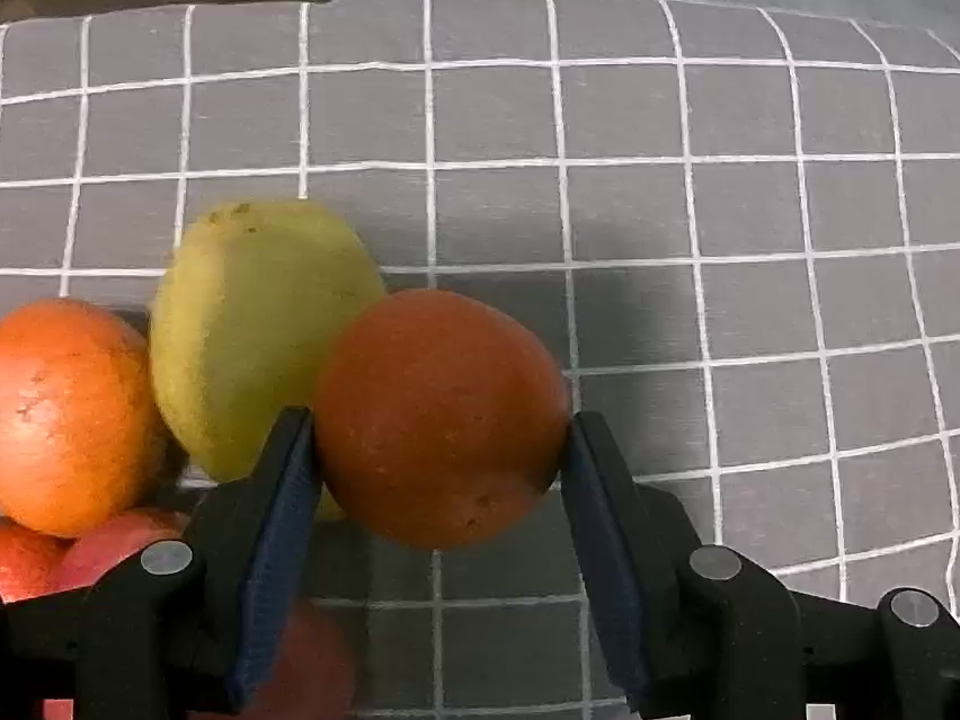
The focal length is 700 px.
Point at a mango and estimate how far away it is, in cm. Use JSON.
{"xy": [256, 317], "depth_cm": 14.1}
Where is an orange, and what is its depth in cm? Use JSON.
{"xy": [442, 414], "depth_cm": 10.0}
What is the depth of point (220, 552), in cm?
7.6
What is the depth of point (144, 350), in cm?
16.0
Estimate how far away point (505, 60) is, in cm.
21.4
